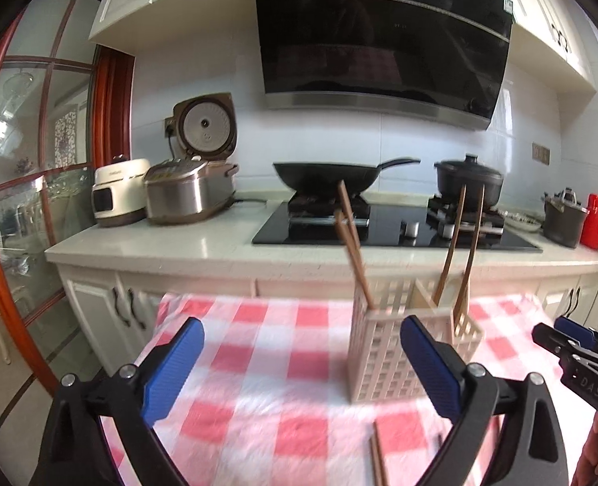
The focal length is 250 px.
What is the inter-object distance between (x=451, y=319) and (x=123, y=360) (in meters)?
0.98

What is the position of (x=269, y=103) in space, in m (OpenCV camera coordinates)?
(-0.110, -0.520, 0.812)

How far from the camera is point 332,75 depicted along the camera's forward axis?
0.70 metres

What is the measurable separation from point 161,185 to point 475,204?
91.8 cm

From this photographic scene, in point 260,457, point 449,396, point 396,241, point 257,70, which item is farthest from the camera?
point 257,70

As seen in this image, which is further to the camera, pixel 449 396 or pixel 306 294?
pixel 306 294

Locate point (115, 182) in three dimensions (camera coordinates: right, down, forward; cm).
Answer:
(-62.8, -21.1, 65.6)

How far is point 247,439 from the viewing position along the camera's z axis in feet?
0.68

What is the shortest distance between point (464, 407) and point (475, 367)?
0.02m

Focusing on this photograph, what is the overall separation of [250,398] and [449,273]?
0.969 feet

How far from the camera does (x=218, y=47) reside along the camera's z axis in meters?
0.79

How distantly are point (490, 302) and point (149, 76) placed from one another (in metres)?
1.57

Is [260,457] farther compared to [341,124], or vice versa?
[341,124]

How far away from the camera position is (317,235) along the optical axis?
0.56m

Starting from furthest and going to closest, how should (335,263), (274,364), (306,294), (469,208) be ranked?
(469,208), (306,294), (335,263), (274,364)

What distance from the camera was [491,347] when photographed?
30.3 cm

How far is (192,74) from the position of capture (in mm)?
844

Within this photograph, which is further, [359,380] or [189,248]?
[189,248]

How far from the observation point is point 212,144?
87.3 cm

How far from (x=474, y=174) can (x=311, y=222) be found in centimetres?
49.4

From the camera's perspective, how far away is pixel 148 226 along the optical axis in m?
0.70

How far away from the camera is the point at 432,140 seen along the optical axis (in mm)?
876

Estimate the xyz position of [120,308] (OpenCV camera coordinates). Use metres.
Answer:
(-0.508, 0.181, 0.551)
